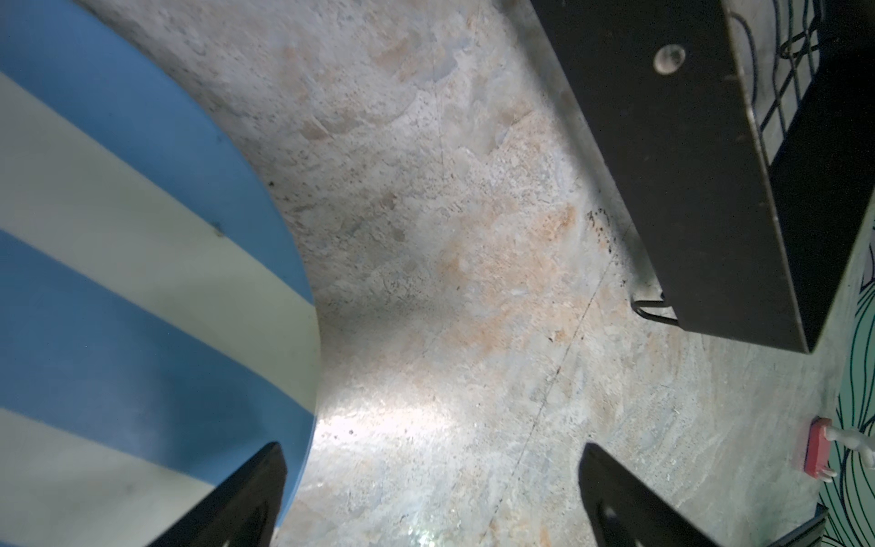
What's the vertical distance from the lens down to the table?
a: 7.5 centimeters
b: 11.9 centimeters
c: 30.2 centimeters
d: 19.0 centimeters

b

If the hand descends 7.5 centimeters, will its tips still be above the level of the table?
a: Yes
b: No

b

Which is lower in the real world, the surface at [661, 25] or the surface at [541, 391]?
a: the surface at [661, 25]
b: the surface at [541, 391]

b

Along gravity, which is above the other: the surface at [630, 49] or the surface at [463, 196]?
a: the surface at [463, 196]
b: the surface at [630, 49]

b

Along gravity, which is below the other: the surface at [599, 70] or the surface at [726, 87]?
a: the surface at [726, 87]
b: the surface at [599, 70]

b

